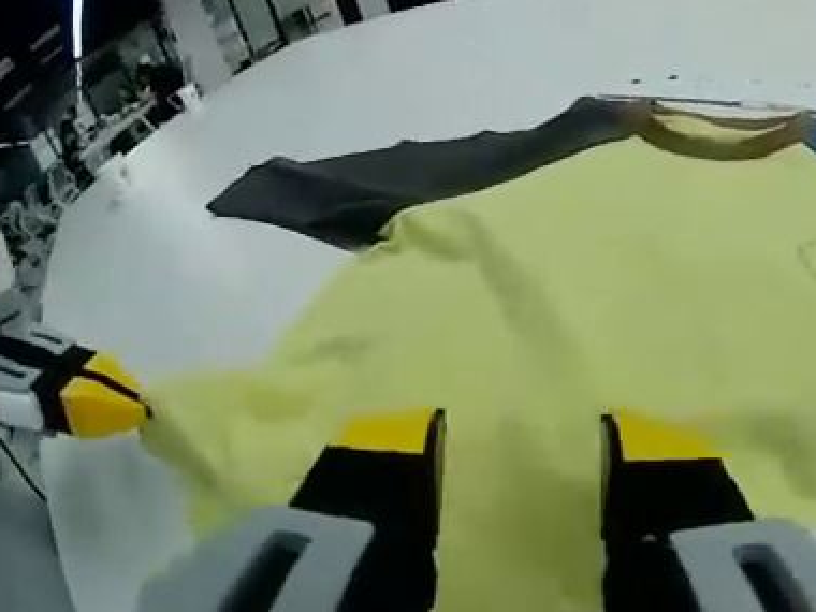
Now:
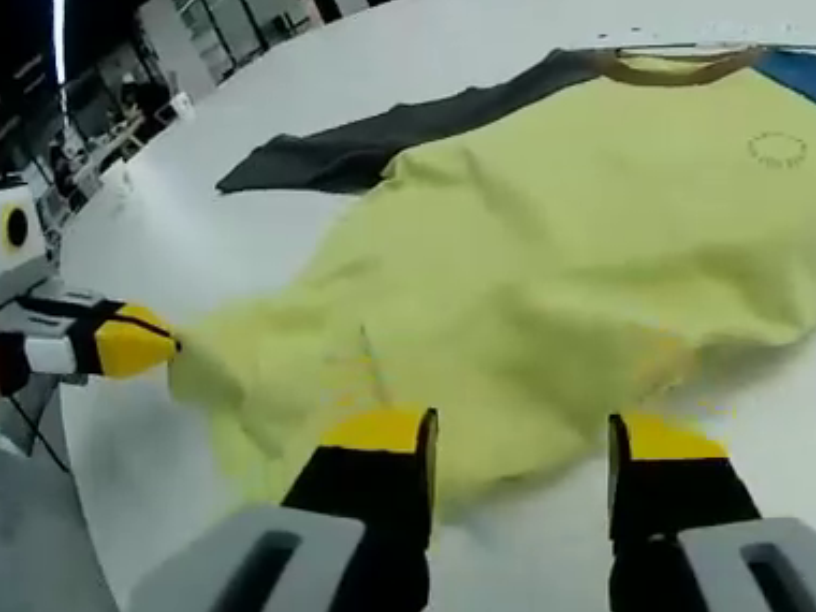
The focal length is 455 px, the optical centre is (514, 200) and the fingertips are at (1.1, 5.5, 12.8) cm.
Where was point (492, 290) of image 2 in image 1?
[494, 403]
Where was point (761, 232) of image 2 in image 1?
[807, 370]
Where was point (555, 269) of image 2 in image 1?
[567, 386]
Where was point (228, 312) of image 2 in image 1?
[203, 380]
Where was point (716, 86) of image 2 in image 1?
[764, 165]
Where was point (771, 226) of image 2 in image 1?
out of view
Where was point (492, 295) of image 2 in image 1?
[494, 409]
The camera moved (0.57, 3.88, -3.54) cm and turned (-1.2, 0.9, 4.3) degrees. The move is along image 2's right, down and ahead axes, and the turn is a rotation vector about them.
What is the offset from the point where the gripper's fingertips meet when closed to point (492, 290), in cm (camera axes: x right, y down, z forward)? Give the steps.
Same point in image 1: (494, 403)
Lens distortion: too large to triangulate
Depth by eye: about 19.2 cm
Right of the camera = (x - centre x) * depth / focal length = (492 - 514) * 19.2 / 455 = -0.9 cm
Down from the camera = (y - centre y) * depth / focal length = (290 - 200) * 19.2 / 455 = 3.8 cm
From the fingertips = (right, down, depth) - fingertips = (-0.9, 3.8, 19.2) - (1.1, 5.5, 12.8) = (-2.0, -1.7, 6.4) cm
Between the fingers? no
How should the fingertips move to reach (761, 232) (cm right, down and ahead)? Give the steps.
Same point in image 1: (807, 370)
Lens distortion: too large to triangulate
Depth by eye: about 16.7 cm
Right of the camera: about 10.1 cm
Down from the camera: about 1.3 cm
From the fingertips = (right, down, depth) - fingertips = (10.1, 1.3, 16.7) - (1.1, 5.5, 12.8) = (9.0, -4.2, 3.9) cm
Between the fingers? no
